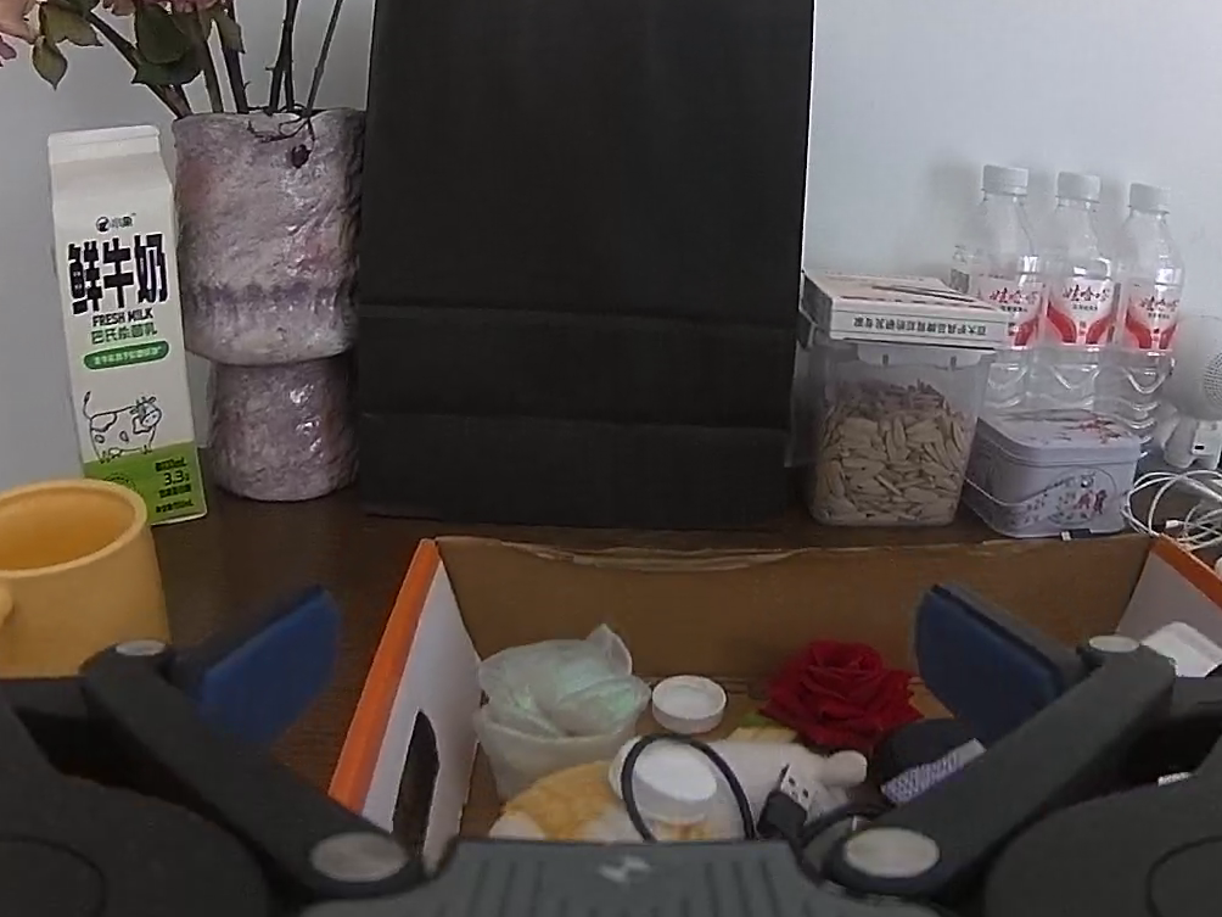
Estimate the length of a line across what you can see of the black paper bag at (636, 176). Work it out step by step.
Physical size ≈ 24.9 cm
Edge pixels: (366, 162), (803, 186)
Size in pixels = √((803 − 366)² + (186 − 162)²) = 438 px
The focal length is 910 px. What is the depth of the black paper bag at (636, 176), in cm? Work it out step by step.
Depth = focal length × physical size ÷ size in pixels = 910 × 24.9 ÷ 438 = 51.7 cm
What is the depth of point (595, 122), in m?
0.50
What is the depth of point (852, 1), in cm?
58.2
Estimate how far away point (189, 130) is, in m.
0.47
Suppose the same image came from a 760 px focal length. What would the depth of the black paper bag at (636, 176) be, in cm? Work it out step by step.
Depth = focal length × physical size ÷ size in pixels = 760 × 24.9 ÷ 438 = 43.2 cm
